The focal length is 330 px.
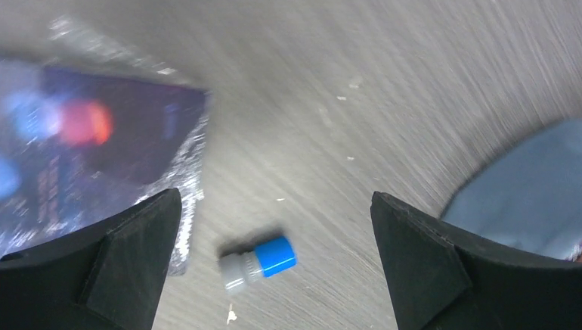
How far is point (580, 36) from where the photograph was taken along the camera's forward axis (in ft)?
1.099

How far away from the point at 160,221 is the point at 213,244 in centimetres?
16.7

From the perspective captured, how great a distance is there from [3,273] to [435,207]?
1.170 ft

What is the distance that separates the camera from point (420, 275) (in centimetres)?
10.0

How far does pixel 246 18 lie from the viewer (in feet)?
0.775

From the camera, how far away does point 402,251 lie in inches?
4.50

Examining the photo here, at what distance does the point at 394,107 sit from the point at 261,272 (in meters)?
0.186

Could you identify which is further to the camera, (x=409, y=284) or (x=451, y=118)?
(x=451, y=118)

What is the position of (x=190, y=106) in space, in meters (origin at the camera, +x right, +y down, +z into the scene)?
(-0.071, -0.041, 0.227)

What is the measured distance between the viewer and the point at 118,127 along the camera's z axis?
21.6 cm

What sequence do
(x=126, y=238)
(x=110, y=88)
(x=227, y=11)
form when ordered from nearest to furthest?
1. (x=126, y=238)
2. (x=110, y=88)
3. (x=227, y=11)

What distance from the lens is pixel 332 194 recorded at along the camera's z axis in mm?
304

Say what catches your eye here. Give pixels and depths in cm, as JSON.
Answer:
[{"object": "small blue-capped bottle", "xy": [258, 261], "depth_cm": 27.7}, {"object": "dark glossy book", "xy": [73, 144], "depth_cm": 20.9}]

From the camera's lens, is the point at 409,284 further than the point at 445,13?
No

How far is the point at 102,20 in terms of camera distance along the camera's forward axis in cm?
21.0

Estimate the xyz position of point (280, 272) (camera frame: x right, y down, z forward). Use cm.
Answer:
(-1.0, 10.3, 31.4)

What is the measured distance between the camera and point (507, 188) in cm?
31.8

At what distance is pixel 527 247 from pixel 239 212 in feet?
0.793
